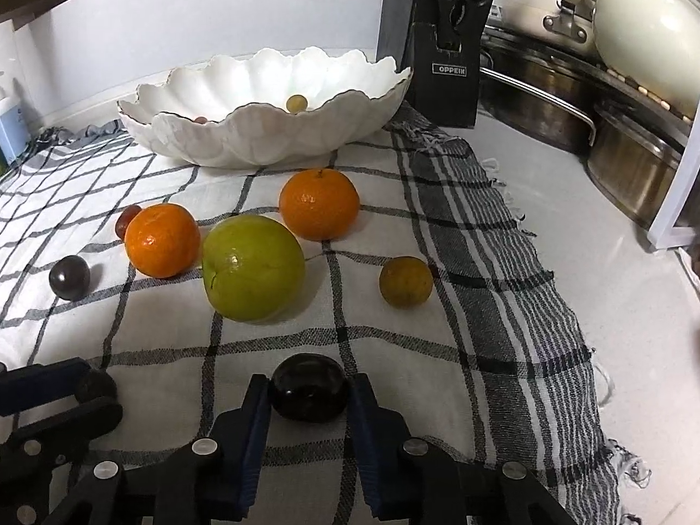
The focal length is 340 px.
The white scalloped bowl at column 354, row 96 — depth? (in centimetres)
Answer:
18.8 cm
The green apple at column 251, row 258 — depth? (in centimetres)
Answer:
13.2 cm
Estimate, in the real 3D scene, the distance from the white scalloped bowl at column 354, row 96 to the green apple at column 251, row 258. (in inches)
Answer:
5.3 in
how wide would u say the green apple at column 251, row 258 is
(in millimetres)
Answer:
45 mm
